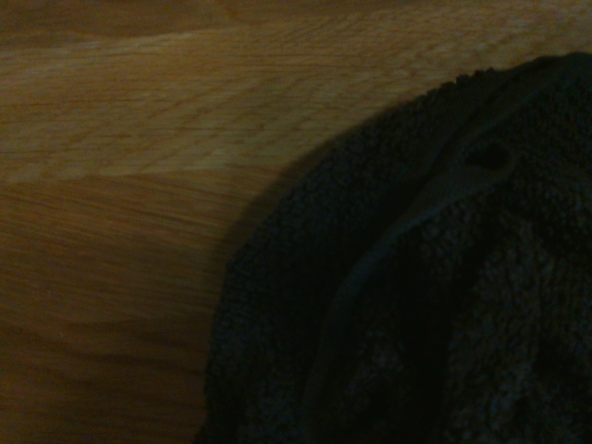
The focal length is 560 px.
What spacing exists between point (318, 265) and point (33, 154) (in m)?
0.117

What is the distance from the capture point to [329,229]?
174 millimetres

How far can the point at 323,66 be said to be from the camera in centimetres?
19.9

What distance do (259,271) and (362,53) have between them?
0.085 meters

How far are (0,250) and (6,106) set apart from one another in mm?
54

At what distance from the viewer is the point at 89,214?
203 mm

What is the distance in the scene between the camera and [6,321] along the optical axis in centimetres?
20.2

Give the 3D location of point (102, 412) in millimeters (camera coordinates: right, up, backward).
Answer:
(-67, -67, -193)

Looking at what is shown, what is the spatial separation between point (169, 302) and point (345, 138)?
0.274 feet

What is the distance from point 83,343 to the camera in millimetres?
197

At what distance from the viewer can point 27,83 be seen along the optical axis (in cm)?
21.3

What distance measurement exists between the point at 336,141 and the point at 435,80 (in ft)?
0.129

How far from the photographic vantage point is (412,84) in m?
0.194

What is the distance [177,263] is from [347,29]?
10.2cm

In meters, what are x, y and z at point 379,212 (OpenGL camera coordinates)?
(0.025, 0.001, -0.172)

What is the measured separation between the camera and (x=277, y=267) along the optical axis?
0.173 meters

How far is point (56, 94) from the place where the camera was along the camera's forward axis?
0.211 m

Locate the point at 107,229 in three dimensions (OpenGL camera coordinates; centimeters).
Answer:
(-6.8, -0.5, -20.1)
